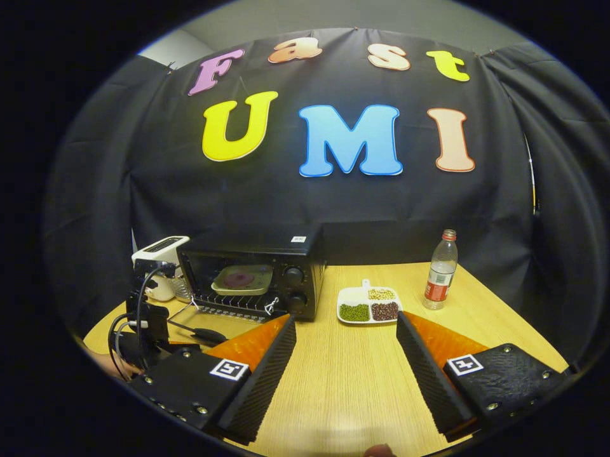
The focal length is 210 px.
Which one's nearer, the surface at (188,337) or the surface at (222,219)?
The surface at (188,337).
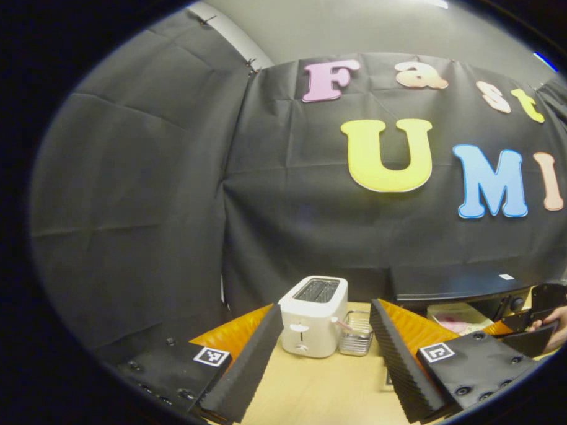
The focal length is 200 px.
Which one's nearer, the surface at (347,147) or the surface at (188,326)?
The surface at (188,326).
